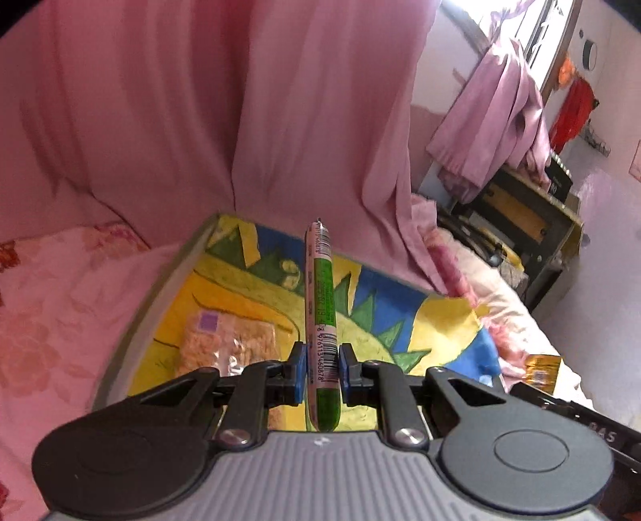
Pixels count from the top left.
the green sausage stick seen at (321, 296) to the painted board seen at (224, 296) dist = 13.5 cm.
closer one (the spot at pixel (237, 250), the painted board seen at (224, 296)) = The painted board seen at (224, 296).
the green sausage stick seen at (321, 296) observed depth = 15.5 cm.
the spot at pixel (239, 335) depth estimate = 20.8 cm.
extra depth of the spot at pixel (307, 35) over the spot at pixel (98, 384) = 18.6 cm.
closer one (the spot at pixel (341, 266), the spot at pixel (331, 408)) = The spot at pixel (331, 408).
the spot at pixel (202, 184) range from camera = 37.5 cm.
